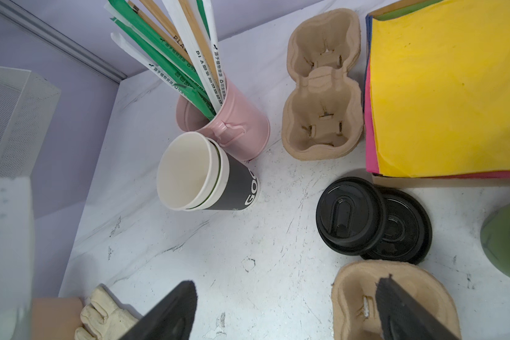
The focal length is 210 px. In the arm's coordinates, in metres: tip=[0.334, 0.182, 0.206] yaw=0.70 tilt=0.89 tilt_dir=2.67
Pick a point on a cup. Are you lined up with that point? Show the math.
Cup: pixel (239, 129)
Spot straight below the gripper: (344, 268)
Error right in the picture ≈ -0.123 m
Error up in the picture ≈ 0.165 m
Picture right, in the arm's axes = (cos(yaw), sin(yaw)) = (cos(0.70), sin(0.70)) = (0.765, 0.644)
Picture up, in the arm's axes = (-sin(yaw), cos(yaw)) = (-0.644, 0.765)
Move = error right × picture right + error up × picture up = -0.123 × (0.765, 0.644) + 0.165 × (-0.644, 0.765) = (-0.200, 0.047) m
New position = tip + move = (0.334, 0.182) + (-0.200, 0.047) = (0.134, 0.229) m
Length of the move = √((-0.200)² + 0.047²) = 0.205 m
Lined up (within 0.02 m)? 0.205 ≥ 0.02, so no
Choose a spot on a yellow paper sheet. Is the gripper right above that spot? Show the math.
Yellow paper sheet: pixel (476, 63)
Spot straight below the gripper: (344, 268)
Error right in the picture ≈ 0.149 m
Error up in the picture ≈ 0.187 m
Picture right, in the arm's axes = (cos(yaw), sin(yaw)) = (cos(0.70), sin(0.70)) = (0.765, 0.644)
Picture up, in the arm's axes = (-sin(yaw), cos(yaw)) = (-0.644, 0.765)
Move = error right × picture right + error up × picture up = 0.149 × (0.765, 0.644) + 0.187 × (-0.644, 0.765) = (-0.006, 0.239) m
New position = tip + move = (0.334, 0.182) + (-0.006, 0.239) = (0.328, 0.421) m
Length of the move = √((-0.006)² + 0.239²) = 0.239 m
Lined up (within 0.02 m)? 0.239 ≥ 0.02, so no
